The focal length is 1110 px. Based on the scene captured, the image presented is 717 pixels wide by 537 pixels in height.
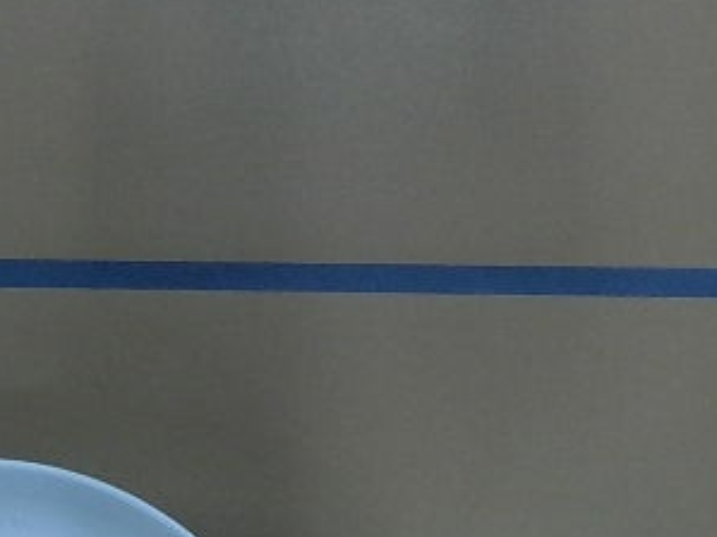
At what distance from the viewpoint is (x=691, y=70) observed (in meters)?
0.40

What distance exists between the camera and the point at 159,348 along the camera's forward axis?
1.279ft

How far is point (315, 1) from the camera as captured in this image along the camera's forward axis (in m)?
0.40

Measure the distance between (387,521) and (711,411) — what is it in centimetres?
11.7

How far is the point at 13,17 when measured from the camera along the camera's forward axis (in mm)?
400

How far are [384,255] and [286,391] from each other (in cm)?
5.9

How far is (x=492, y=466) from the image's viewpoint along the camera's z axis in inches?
15.17

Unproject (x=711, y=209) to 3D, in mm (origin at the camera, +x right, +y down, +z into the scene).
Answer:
(121, -20, 393)

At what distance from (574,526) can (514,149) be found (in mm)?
132

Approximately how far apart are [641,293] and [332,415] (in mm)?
115

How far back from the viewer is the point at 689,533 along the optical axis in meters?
0.38

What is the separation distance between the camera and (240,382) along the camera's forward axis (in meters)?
0.39

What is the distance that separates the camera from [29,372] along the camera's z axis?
39.0cm

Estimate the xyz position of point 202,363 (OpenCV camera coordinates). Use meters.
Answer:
(-0.055, 0.034, 0.389)

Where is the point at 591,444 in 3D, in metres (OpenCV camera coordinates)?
(0.080, 0.061, 0.386)

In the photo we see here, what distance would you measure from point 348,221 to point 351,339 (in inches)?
1.63

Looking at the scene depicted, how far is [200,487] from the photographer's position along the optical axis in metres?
0.39

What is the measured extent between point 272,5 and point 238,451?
159 mm
